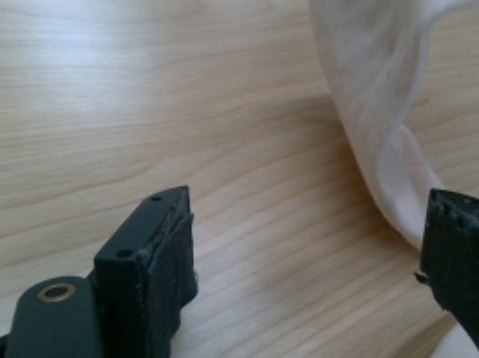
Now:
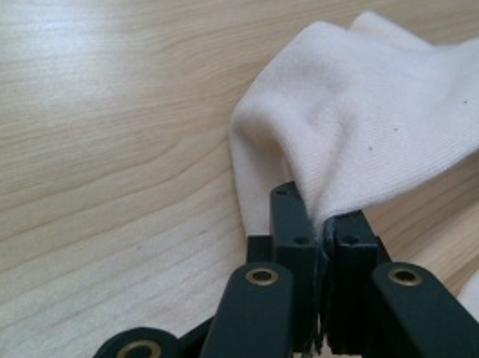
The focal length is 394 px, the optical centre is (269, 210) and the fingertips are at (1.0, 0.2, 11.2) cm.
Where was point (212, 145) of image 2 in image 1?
[192, 168]
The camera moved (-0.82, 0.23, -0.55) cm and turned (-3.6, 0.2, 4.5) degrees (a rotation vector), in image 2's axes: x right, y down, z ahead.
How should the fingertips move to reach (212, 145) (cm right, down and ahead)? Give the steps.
Match in image 1: (192, 168)
Lens distortion: small
Without the rotation = (192, 168) rotated by (3.6, -0.2, -4.5) degrees = (186, 149)
Shift in x = 186 - 212 = -26 px
Pixels from centre = 186 - 269 = -83 px
Depth = (focal length * move right - pixels from centre * move ahead) / shift = (394 * (-0.82) - (-83) * (-0.55)) / (-26) = (-323.08 - 45.65) / (-26) = -368.73 / (-26) = 14.2 cm
Right of the camera = (x - centre x) * depth / focal length = (212 - 269) * 14.2 / 394 = -2.1 cm
Down from the camera = (y - centre y) * depth / focal length = (145 - 210) * 14.2 / 394 = -2.3 cm
From the fingertips = (right, down, depth) - fingertips = (-2.1, -2.3, 14.2) - (1.0, 0.2, 11.2) = (-3.1, -2.5, 3.0) cm
Between the fingers? no
